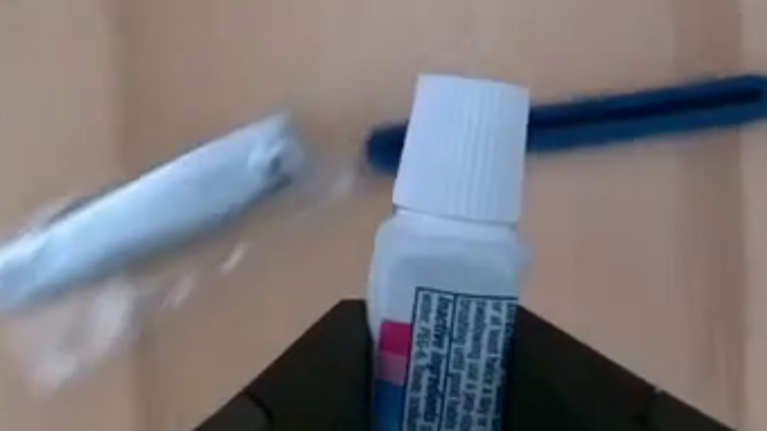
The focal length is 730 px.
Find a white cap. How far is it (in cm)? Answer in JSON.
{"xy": [463, 150], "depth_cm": 9.2}
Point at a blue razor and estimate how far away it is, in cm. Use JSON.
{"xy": [734, 102], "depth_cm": 15.4}
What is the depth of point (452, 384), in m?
0.089
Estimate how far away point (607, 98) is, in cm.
15.5
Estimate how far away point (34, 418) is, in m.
0.170
